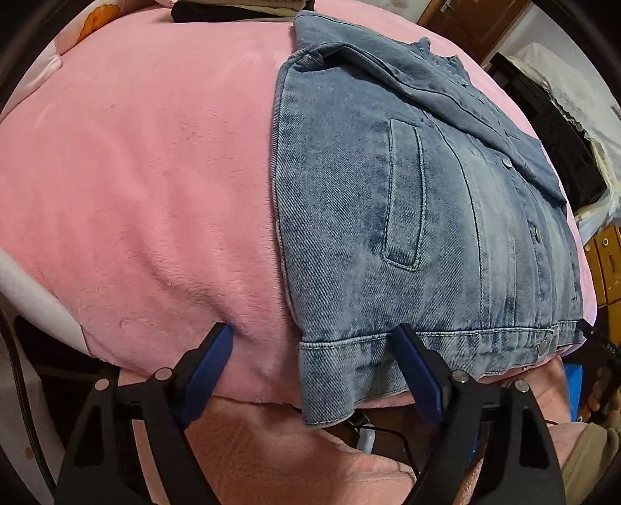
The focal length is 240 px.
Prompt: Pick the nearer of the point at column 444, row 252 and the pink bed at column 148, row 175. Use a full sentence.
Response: Of the point at column 444, row 252 and the pink bed at column 148, row 175, nearest the camera position is the pink bed at column 148, row 175.

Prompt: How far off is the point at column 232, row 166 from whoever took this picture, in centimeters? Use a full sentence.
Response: Seen from the camera, the point at column 232, row 166 lies at a depth of 10.8 cm.

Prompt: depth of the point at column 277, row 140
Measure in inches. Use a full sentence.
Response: Along the camera's viewing axis, the point at column 277, row 140 is 4.6 in out.

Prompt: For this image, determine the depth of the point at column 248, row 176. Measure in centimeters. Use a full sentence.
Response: The camera is separated from the point at column 248, row 176 by 10.8 cm.

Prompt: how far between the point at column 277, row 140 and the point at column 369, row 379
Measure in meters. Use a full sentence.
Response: As the crow flies, the point at column 277, row 140 to the point at column 369, row 379 is 0.128 m.

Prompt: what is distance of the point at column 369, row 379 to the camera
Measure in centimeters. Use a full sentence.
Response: The point at column 369, row 379 lies at roughly 9.8 cm from the camera.

